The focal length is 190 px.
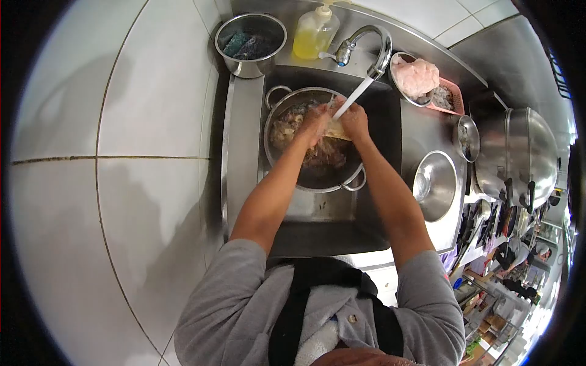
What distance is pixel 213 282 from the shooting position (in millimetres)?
203

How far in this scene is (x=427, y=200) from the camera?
0.48m

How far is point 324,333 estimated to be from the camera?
0.15 metres

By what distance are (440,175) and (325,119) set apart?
43.2 centimetres

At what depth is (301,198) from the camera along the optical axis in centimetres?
78.5

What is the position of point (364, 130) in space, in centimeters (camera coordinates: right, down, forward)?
(15.6, -12.7, 40.4)

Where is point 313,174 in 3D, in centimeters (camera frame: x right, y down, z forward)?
(5.9, -3.9, 69.0)

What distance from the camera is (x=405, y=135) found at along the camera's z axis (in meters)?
0.49

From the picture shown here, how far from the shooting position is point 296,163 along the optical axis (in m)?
0.41

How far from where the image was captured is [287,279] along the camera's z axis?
269mm

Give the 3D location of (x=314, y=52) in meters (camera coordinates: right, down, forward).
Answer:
(0.045, -0.351, 0.402)

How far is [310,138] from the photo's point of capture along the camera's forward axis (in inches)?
16.72

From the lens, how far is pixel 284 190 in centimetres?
38.3

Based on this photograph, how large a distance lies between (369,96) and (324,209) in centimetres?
51.0
